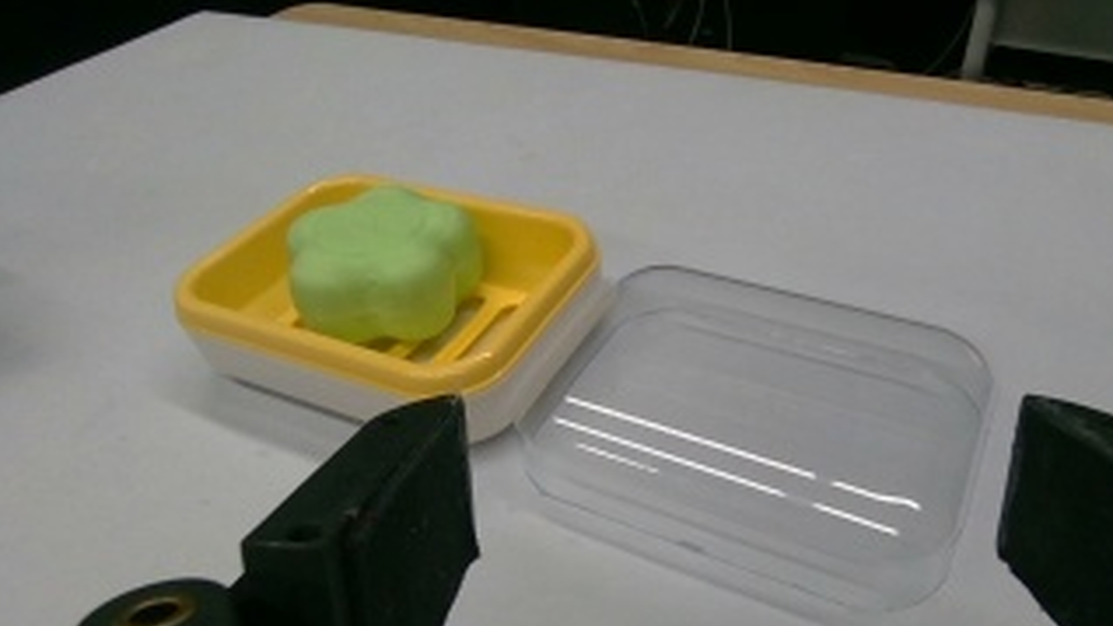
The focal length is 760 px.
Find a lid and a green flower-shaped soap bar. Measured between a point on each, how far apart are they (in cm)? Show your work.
Lid: pixel (750, 424), depth ≈ 24.3 cm
Green flower-shaped soap bar: pixel (386, 246), depth ≈ 24.6 cm
Gap in the image plane ≈ 13.1 cm
Depth gap = 24.6 - 24.3 = 0.3 cm
Straight-line distance = sqrt(gap in the image plane^2 + depth gap^2) = sqrt(13.1^2 + 0.3^2) = 13.1 cm
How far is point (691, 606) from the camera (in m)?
0.200
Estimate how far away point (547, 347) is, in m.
0.240
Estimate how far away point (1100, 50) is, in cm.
146.2
